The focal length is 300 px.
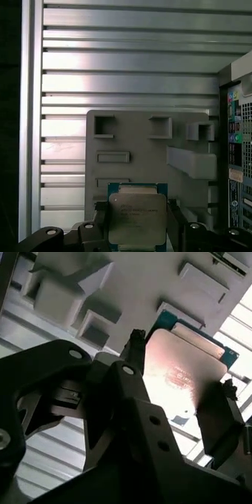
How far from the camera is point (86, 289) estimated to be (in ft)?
0.898

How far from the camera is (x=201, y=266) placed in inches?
12.43

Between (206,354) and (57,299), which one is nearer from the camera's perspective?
(206,354)

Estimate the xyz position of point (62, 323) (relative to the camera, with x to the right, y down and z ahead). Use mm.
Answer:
(-45, -39, 221)

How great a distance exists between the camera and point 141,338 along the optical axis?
5.60 inches

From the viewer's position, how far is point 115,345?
0.375 meters

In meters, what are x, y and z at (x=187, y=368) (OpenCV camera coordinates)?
(0.030, -0.005, 0.145)

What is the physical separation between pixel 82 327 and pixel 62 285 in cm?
12.0

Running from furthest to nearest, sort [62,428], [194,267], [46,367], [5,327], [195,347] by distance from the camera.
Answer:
[62,428], [5,327], [194,267], [195,347], [46,367]

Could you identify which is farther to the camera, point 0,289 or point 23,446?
point 0,289

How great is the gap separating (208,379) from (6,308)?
31.5 cm

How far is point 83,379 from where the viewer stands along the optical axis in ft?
0.352

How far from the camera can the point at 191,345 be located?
0.139m

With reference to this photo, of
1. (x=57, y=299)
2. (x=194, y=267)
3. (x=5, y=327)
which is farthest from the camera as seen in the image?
(x=5, y=327)

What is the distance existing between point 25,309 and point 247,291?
10.47 inches

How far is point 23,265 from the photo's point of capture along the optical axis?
0.353 metres

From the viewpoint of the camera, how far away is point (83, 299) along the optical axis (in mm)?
219

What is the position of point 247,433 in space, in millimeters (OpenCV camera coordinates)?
(49, 22, 112)

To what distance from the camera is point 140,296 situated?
341 mm

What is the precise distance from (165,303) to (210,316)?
0.186 feet

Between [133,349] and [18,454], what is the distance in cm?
7.6

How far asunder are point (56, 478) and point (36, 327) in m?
0.268

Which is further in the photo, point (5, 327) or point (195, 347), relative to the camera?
point (5, 327)
